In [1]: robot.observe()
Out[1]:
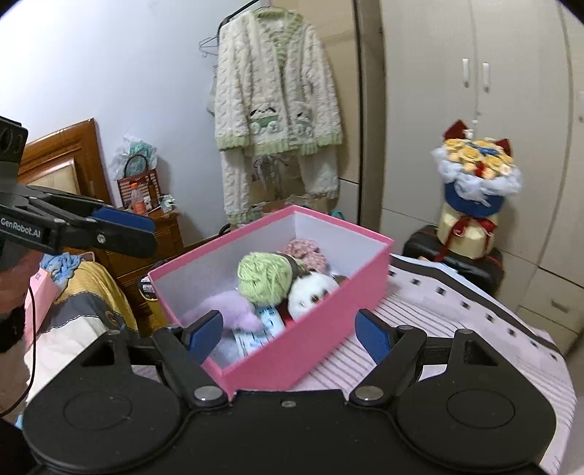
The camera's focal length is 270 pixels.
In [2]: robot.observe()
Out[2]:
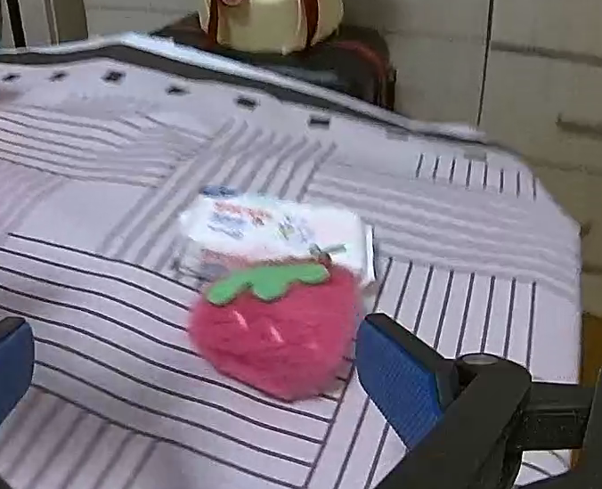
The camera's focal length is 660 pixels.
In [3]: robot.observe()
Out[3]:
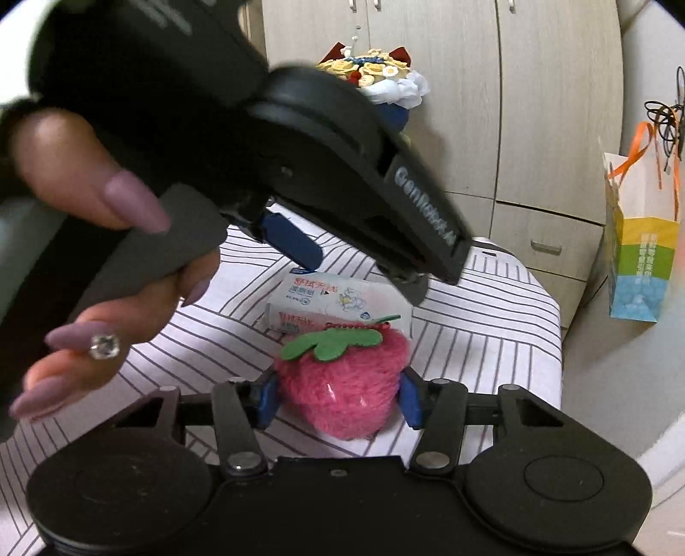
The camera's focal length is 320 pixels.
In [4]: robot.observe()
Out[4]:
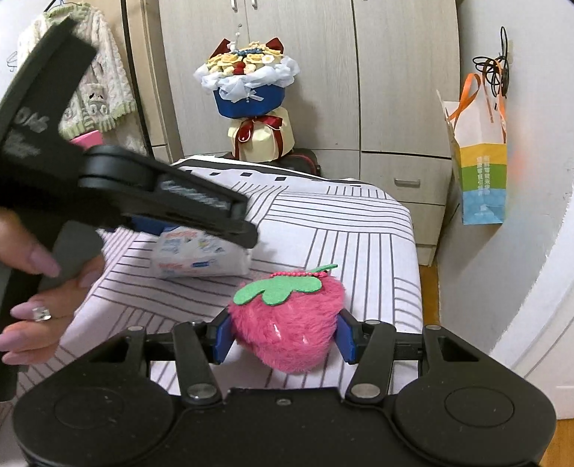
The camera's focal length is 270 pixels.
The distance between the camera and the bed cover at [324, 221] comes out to 27.7 cm.
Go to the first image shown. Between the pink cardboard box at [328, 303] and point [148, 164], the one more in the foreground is the pink cardboard box at [328, 303].
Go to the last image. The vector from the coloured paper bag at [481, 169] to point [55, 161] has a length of 58.8 cm.
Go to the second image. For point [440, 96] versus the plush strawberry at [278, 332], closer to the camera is the plush strawberry at [278, 332].
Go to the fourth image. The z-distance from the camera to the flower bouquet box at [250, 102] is 66.5 cm.
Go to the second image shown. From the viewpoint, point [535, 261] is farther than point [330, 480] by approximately 9.7 cm.
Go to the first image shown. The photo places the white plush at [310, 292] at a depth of 34.9 cm.
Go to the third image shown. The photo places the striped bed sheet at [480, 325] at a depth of 19.4 cm.
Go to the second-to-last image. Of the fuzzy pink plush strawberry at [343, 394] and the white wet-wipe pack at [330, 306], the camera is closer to the fuzzy pink plush strawberry.
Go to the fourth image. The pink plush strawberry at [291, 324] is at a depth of 11.4 cm.
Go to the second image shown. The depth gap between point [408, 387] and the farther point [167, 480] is 10.2 cm.
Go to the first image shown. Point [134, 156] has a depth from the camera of 116.5 cm.
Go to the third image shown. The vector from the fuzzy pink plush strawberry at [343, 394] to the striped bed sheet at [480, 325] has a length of 12.3 cm.
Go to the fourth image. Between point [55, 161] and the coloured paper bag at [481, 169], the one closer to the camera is point [55, 161].
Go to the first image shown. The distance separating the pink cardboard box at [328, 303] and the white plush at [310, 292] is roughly 7.0 cm.
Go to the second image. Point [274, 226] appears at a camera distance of 29.4 cm.
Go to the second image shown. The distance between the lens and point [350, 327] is 24.5 cm.
